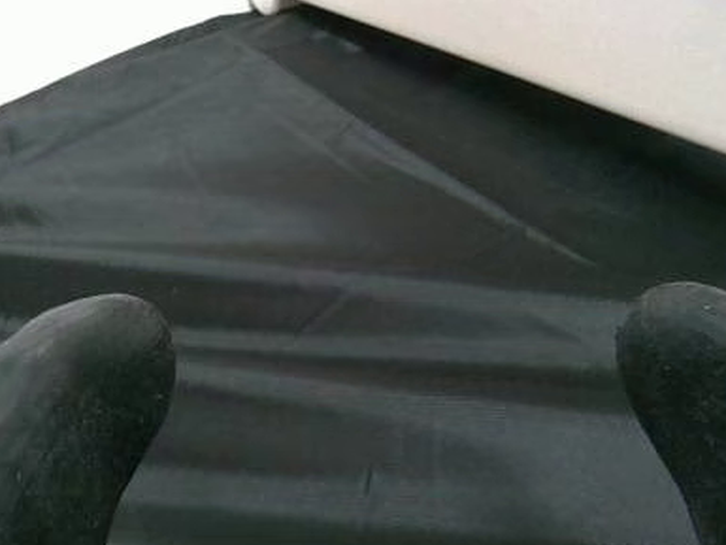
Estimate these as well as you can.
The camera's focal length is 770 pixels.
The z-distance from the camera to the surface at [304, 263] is 0.269 m.
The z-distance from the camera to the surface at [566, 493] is 0.177 m.
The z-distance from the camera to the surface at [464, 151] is 0.316 m.
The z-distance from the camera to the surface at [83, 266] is 0.290 m.
